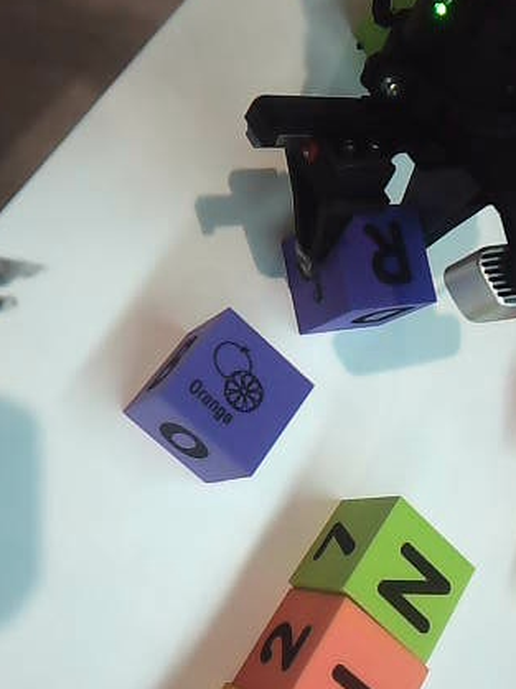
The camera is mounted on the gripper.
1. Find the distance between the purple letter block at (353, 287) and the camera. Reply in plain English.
That's 343 millimeters.
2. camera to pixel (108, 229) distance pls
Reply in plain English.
It's roughly 361 millimeters from the lens.
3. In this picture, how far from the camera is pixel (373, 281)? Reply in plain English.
Approximately 347 millimeters.
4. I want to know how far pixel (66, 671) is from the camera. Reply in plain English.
It's roughly 311 millimeters from the lens.
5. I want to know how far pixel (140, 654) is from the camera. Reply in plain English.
324 millimeters from the camera.
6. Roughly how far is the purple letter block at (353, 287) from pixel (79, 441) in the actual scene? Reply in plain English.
Looks like 141 millimeters.
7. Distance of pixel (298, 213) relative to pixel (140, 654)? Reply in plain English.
Best guess: 207 millimeters.
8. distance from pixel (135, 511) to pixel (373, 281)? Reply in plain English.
Estimated: 151 millimeters.
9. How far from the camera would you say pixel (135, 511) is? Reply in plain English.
Close to 337 millimeters.
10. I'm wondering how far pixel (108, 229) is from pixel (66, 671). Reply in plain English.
They're about 197 millimeters apart.
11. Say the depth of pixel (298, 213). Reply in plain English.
Around 344 millimeters.
